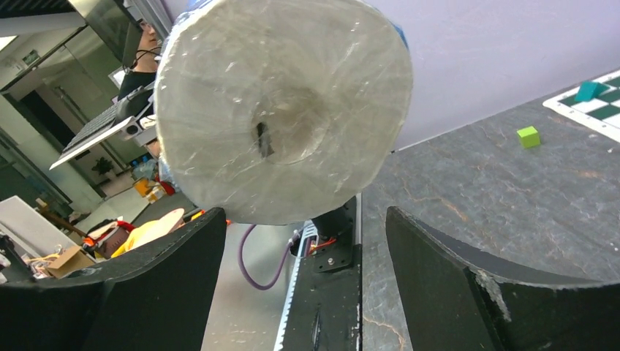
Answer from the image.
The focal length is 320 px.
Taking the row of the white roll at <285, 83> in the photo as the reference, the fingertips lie below it.
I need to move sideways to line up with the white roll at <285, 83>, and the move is 0.8 cm to the left.
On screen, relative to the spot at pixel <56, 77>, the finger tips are lower.
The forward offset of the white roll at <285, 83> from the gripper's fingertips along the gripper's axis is 2.5 cm.
